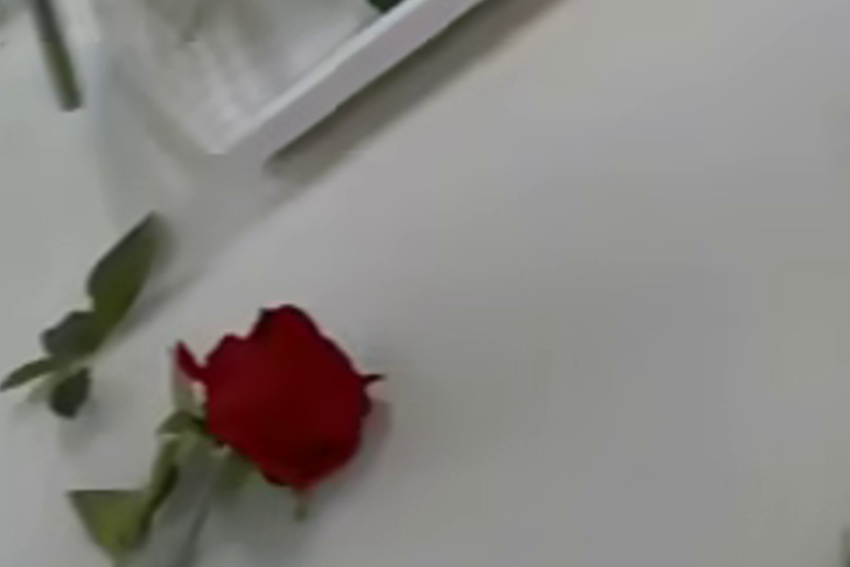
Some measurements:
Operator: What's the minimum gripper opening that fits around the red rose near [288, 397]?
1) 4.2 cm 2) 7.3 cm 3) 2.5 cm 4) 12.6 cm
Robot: 2)
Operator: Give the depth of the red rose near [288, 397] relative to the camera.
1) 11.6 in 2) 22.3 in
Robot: 2)
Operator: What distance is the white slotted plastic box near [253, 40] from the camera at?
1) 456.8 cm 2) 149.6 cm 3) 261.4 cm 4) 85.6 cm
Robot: 4)
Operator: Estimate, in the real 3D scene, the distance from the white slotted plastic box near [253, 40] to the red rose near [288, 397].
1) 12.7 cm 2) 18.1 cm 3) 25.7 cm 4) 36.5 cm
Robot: 4)
